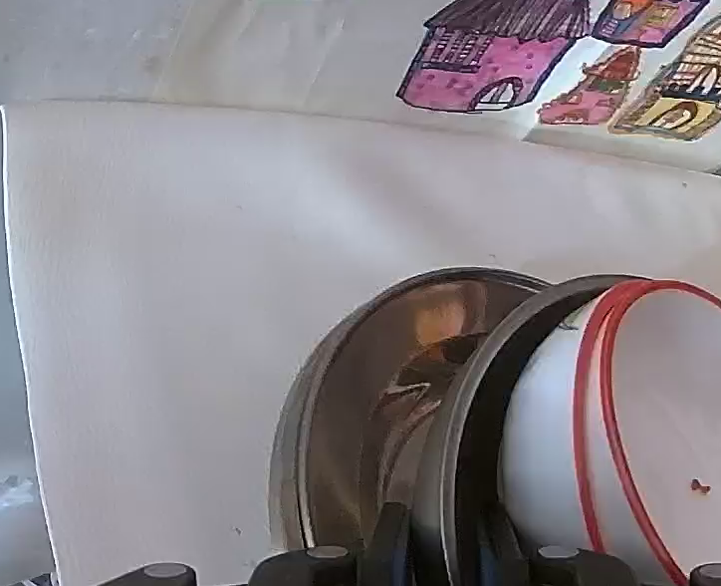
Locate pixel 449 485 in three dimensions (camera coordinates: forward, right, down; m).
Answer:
(0.128, 0.015, 0.034)

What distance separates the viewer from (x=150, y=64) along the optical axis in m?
0.250

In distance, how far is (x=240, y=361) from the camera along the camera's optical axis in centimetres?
21.9

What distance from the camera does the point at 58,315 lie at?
203 millimetres

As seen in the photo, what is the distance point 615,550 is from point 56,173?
0.646 ft

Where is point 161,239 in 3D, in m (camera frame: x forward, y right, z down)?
(0.232, -0.063, -0.017)

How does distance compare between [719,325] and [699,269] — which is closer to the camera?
[719,325]

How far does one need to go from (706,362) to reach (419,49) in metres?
0.179

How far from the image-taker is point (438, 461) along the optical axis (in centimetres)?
13.1

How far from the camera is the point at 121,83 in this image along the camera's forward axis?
251mm

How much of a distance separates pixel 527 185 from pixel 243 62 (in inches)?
5.55

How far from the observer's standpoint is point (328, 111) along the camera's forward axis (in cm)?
30.3

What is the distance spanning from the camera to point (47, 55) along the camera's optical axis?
0.751ft

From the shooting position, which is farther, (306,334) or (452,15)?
(452,15)

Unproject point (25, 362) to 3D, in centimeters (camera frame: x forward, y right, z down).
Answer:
(19.2, -9.4, 1.8)

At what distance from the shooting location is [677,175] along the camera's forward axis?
40.5 centimetres

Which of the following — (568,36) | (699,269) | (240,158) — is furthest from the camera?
(699,269)

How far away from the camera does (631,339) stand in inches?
6.03

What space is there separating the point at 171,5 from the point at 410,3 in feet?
0.295

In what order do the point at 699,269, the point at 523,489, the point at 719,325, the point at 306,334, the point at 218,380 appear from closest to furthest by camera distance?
the point at 523,489 → the point at 719,325 → the point at 218,380 → the point at 306,334 → the point at 699,269

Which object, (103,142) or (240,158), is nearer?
(103,142)

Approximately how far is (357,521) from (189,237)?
0.111 m

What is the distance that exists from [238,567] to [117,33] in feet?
0.570
